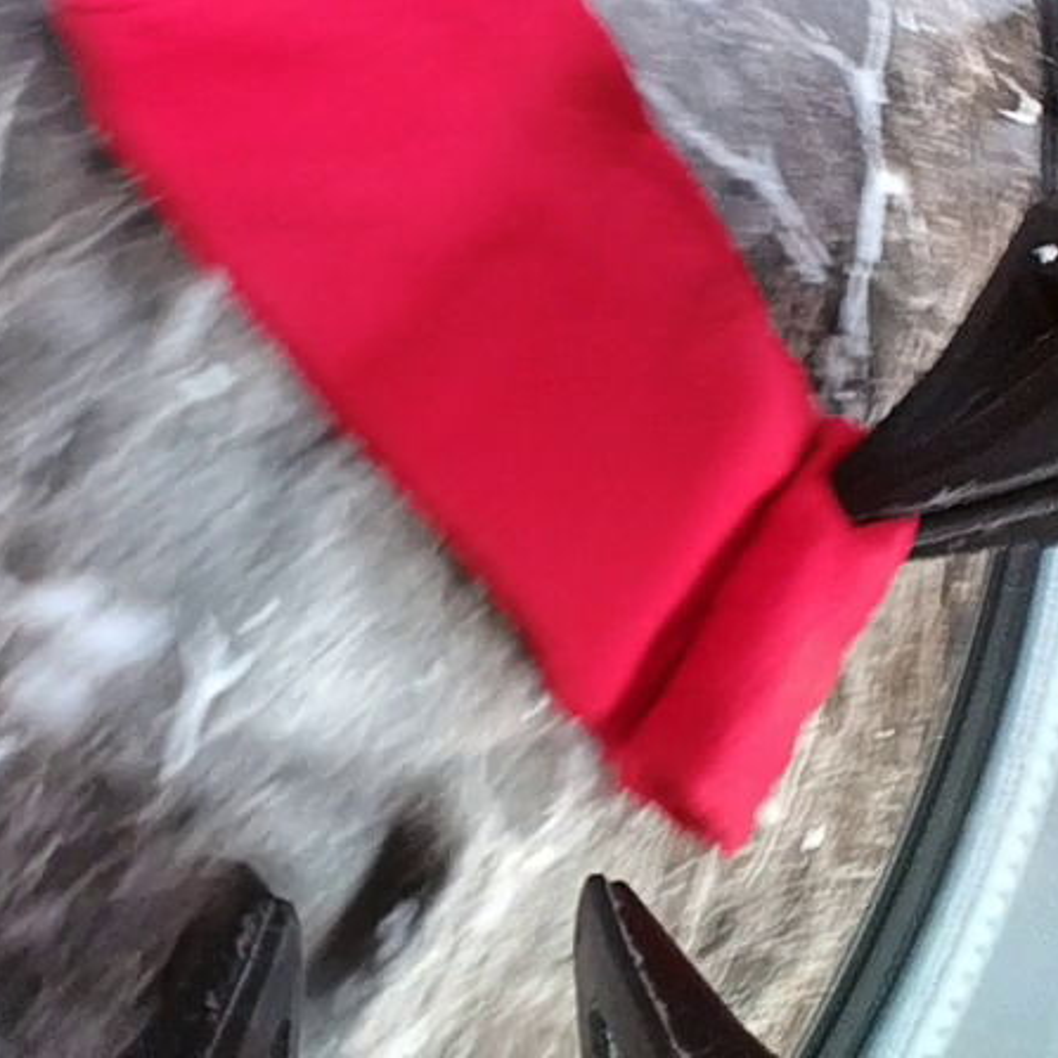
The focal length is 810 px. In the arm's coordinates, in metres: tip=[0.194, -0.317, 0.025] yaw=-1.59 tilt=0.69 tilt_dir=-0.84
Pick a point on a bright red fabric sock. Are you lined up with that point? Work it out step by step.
Bright red fabric sock: at (384, 117)
Spot straight below the gripper: (378, 873)
Offset right in the picture ~ 0.000 m
Offset up in the picture ~ 0.103 m
Picture right, in the arm's axes = (cos(yaw), sin(yaw)) = (cos(-1.59), sin(-1.59)) = (-0.019, -1.000)
Picture up, in the arm's axes = (-sin(yaw), cos(yaw)) = (1.000, -0.019)
Move = offset right * picture right + offset up * picture up = 0.000 * (-0.019, -1.000) + 0.103 * (1.000, -0.019) = (0.103, -0.002) m
Target = tip + move = (0.194, -0.317) + (0.103, -0.002) = (0.297, -0.319) m
Distance to move = sqrt(0.103**2 + (-0.002)**2) = 0.103 m
Lined up (within 0.02 m)? 0.103 >= 0.02, so no
